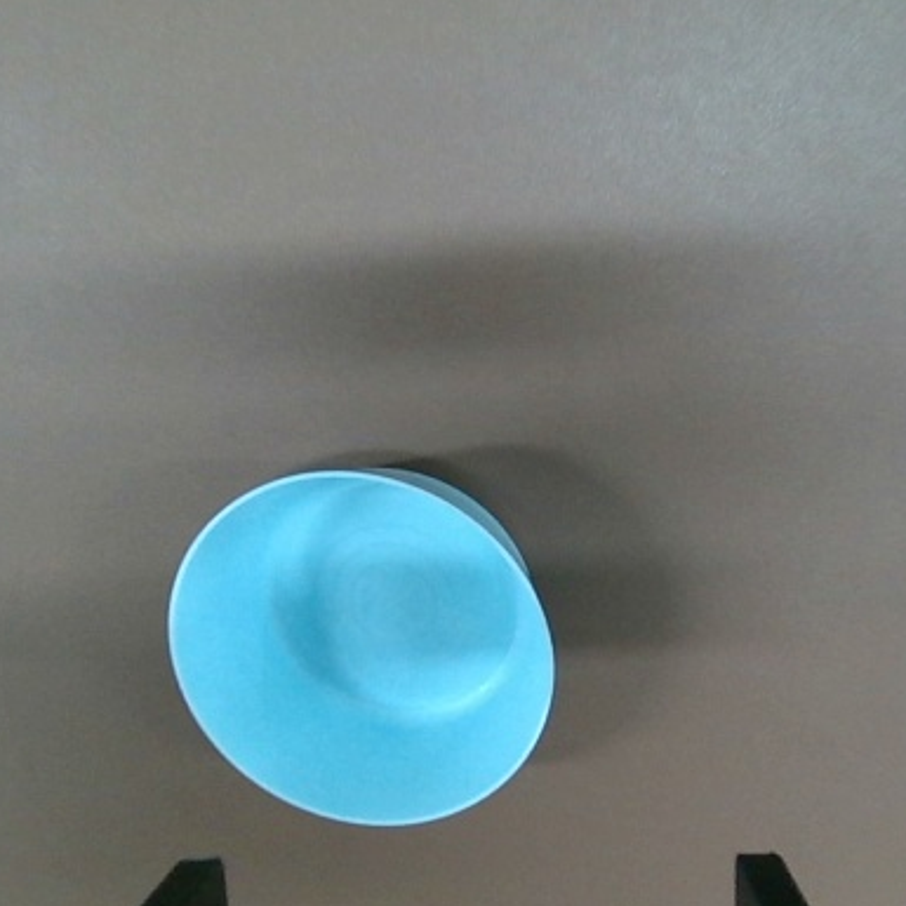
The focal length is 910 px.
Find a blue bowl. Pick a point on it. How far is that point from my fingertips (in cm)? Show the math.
Where the fingertips would meet: at (482, 878), depth ~ 16.4 cm
Blue bowl: at (361, 638), depth ~ 32.4 cm
Forward = object depth - fingertip depth = 32.4 - 16.4 = 16.0 cm
Right of the fingertips ~ -5.4 cm
Down from the fingertips ~ -2.7 cm
Distance = sqrt(forward**2 + right**2 + down**2) = sqrt(16.0**2 + (-5.4)**2 + (-2.7)**2) = 17.1 cm
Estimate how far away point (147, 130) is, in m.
0.274
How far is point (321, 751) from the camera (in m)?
0.310
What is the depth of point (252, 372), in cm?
29.7
